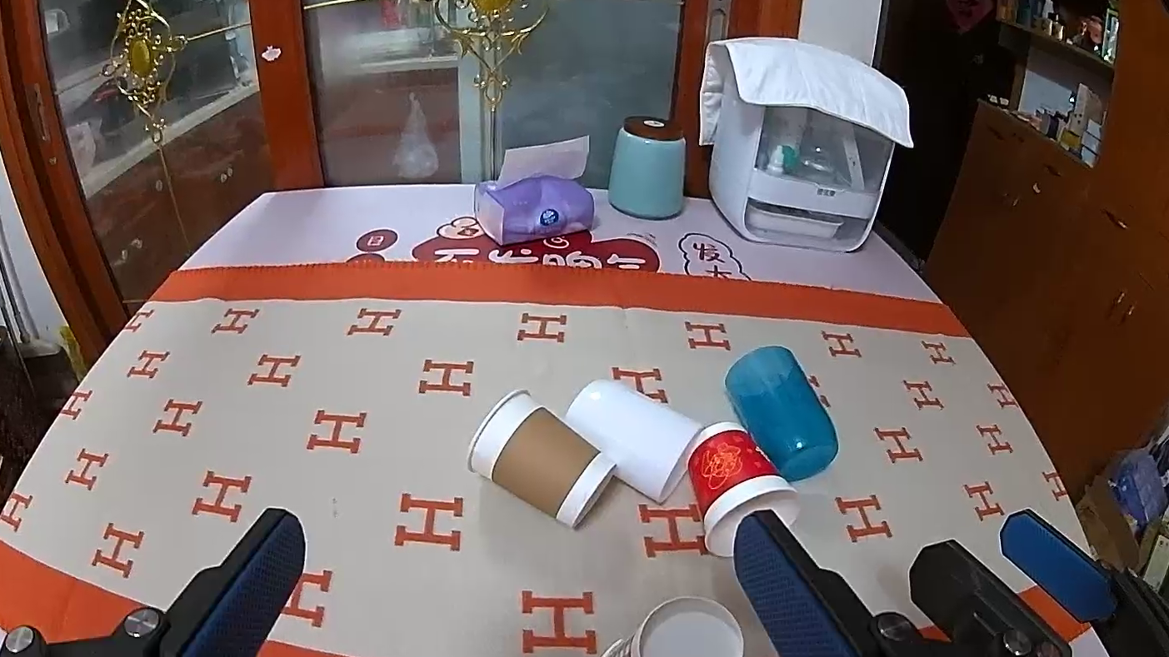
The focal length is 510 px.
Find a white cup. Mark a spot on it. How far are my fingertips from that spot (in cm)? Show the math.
Where the fingertips would meet: at (512, 503), depth ≈ 13.1 cm
White cup: at (632, 437), depth ≈ 34.3 cm
Ahead = object depth - fingertip depth = 34.3 - 13.1 = 21.2 cm
Right of the fingertips ≈ 8.2 cm
Down from the fingertips ≈ 1.2 cm
Total distance = sqrt(ahead^2 + right^2 + down^2) = sqrt(21.2^2 + 8.2^2 + 1.2^2) = 22.8 cm
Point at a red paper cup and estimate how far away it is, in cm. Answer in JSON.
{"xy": [739, 485], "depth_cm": 29.6}
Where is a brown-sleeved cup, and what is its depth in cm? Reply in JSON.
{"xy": [540, 455], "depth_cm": 32.3}
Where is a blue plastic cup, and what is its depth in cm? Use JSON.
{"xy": [781, 410], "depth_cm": 35.8}
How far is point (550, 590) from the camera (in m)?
0.308
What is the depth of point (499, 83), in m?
0.720
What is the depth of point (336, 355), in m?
0.476
